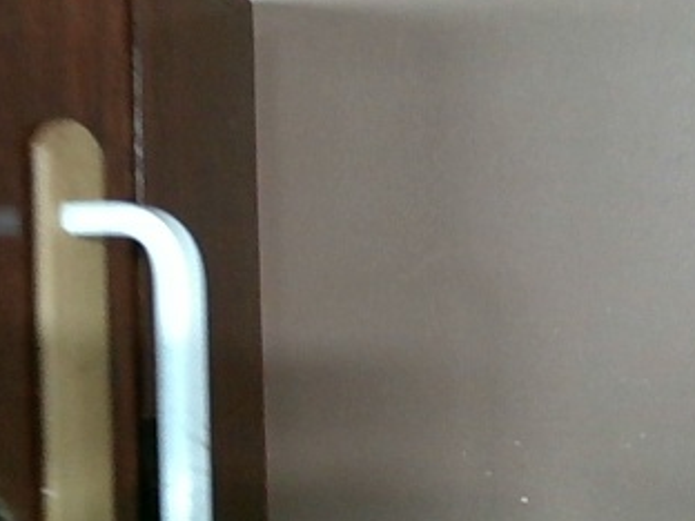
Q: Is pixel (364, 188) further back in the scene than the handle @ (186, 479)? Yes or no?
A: yes
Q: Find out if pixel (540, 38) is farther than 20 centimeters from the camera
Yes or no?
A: yes
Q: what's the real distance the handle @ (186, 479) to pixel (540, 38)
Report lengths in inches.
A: 8.7 inches
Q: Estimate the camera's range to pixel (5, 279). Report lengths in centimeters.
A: 18.9 centimeters
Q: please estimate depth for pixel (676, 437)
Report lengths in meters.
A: 0.324 meters
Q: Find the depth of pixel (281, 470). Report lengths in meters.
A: 0.364 meters
